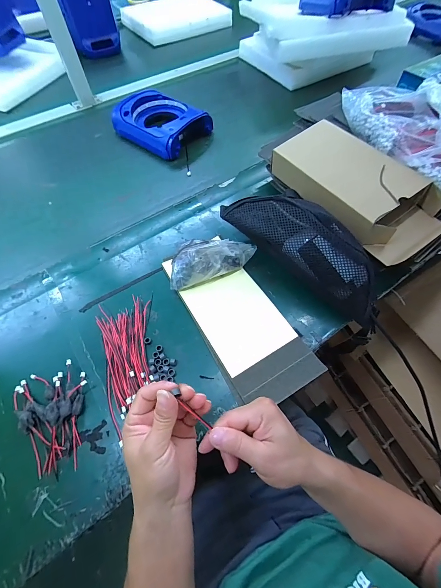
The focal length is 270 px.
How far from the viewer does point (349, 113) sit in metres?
0.49

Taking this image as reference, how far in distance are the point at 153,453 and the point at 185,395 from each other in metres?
0.05

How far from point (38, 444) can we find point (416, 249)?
598 mm

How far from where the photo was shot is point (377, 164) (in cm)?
42.8

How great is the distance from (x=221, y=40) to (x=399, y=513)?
4.517ft

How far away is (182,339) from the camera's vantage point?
0.41 meters

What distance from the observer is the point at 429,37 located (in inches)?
32.35

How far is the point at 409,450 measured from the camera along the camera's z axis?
2.330 ft

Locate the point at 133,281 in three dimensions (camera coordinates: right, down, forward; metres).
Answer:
(-0.154, -0.022, 0.470)

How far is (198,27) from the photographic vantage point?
2.969 ft

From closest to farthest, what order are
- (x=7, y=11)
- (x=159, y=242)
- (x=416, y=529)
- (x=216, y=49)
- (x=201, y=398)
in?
1. (x=201, y=398)
2. (x=416, y=529)
3. (x=159, y=242)
4. (x=7, y=11)
5. (x=216, y=49)

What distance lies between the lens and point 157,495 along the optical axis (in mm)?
235

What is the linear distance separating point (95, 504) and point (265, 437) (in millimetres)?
228

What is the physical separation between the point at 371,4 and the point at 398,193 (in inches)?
22.63

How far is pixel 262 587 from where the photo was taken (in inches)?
11.81

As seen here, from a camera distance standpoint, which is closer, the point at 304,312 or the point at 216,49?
the point at 304,312

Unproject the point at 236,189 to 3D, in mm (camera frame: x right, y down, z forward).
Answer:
(35, -227, 583)

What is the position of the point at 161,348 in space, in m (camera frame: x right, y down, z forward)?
(-0.090, 0.083, 0.403)

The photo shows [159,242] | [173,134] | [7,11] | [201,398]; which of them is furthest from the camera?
[7,11]

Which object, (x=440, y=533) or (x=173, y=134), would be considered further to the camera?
(x=173, y=134)

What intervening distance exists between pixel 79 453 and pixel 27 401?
4.15 inches

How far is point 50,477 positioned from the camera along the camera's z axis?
32.8 cm

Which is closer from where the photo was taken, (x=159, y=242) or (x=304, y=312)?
(x=304, y=312)
